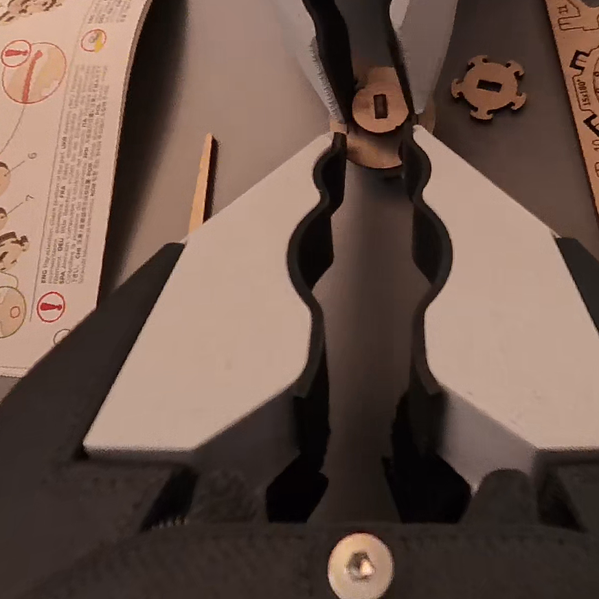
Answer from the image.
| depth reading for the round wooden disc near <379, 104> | 142 millimeters |
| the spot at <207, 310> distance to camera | 87 millimeters |
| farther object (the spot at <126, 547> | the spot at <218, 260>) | the spot at <218, 260> |
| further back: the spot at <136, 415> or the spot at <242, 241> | the spot at <242, 241> |
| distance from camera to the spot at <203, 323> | 85 millimeters |
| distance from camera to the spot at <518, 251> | 88 millimeters |
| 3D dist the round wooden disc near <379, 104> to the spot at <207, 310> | 84 millimeters |
